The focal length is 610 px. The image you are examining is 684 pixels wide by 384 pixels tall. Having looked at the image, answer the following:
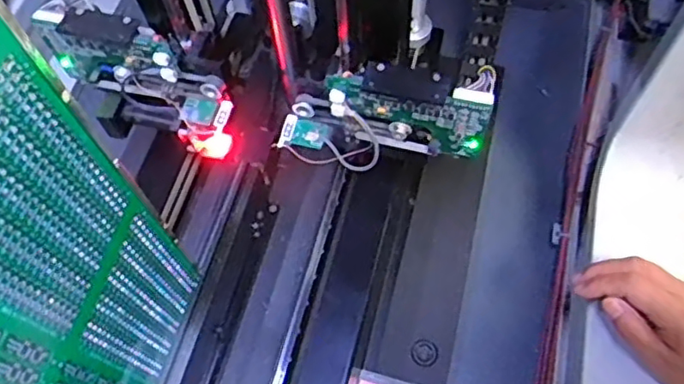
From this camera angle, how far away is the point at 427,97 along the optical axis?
16.61 inches

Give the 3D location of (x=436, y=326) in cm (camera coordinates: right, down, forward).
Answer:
(9.3, 13.2, 60.1)

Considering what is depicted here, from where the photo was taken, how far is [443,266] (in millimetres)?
627

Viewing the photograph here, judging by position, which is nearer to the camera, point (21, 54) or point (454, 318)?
point (21, 54)

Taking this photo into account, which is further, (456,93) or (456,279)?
(456,279)

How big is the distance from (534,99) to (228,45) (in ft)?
1.17

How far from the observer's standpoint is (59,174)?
0.26m

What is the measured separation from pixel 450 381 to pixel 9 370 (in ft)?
1.33

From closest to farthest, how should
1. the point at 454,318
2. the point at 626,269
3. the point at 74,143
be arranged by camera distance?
1. the point at 74,143
2. the point at 626,269
3. the point at 454,318

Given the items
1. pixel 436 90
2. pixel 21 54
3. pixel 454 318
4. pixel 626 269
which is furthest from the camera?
pixel 454 318

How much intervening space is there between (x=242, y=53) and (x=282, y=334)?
0.30m

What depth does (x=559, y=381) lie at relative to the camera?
0.57 metres

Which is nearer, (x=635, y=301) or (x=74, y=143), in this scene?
(x=74, y=143)

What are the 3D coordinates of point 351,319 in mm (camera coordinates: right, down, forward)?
(8, 105, 502)

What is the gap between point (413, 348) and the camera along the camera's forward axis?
0.59 meters

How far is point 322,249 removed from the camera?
1.830 ft

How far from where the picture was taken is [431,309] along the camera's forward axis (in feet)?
2.00

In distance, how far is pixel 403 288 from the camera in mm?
614

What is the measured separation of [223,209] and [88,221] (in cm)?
18.9

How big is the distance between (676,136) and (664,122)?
0.062 feet

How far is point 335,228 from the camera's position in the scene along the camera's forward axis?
56.3cm

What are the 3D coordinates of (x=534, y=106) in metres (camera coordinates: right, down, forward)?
(0.226, -0.100, 0.718)

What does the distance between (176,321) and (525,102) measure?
481 mm
